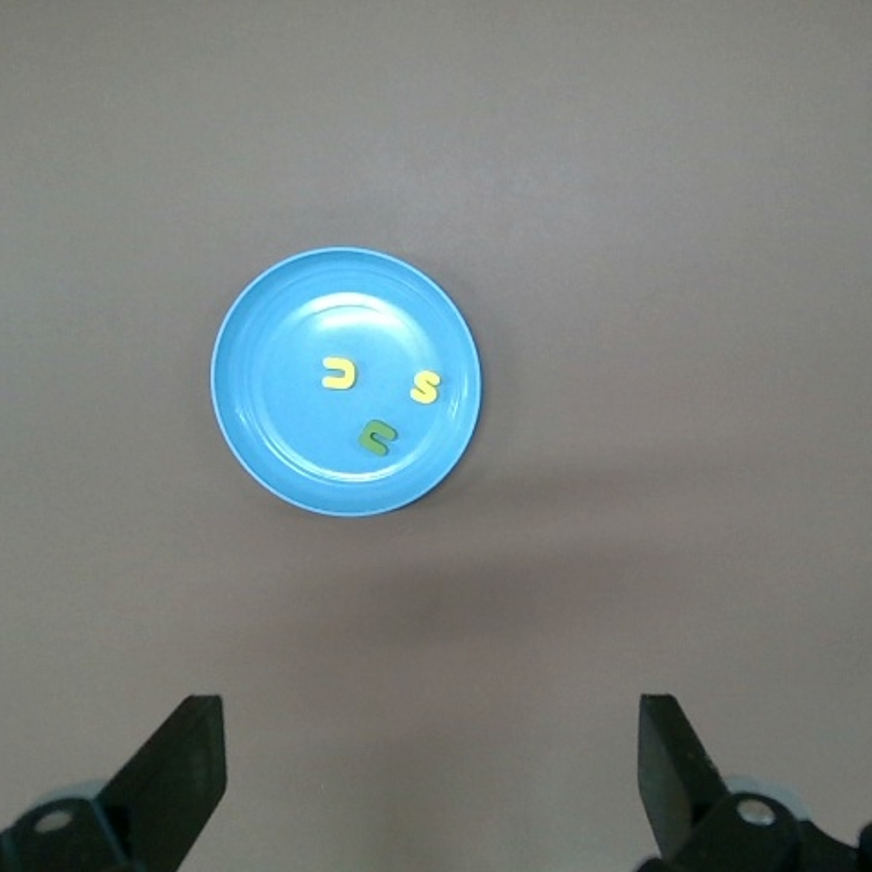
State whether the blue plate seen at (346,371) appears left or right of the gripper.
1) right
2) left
2

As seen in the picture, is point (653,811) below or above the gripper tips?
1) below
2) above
1

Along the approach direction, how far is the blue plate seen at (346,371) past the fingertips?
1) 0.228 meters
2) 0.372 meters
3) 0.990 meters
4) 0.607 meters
2

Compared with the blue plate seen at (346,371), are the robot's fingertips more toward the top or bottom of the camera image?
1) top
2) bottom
2

